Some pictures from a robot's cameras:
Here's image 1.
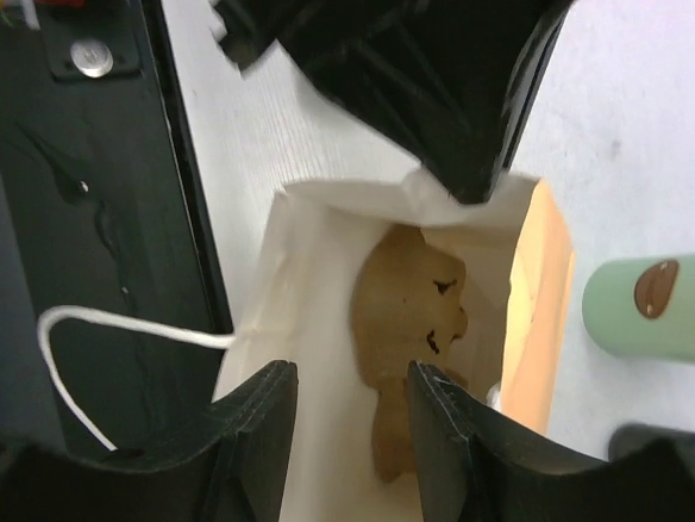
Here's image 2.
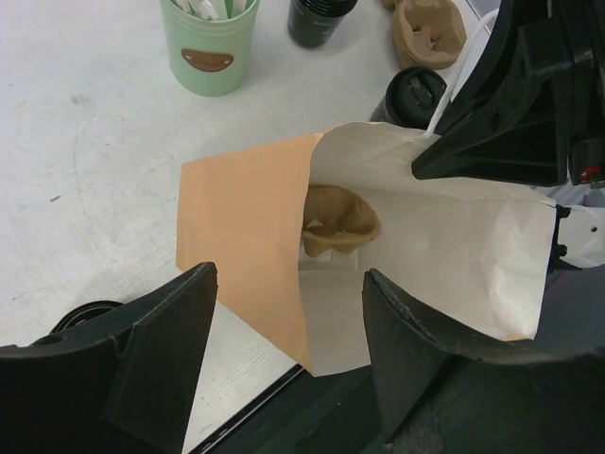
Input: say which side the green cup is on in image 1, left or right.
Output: Right
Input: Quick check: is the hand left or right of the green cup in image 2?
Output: Right
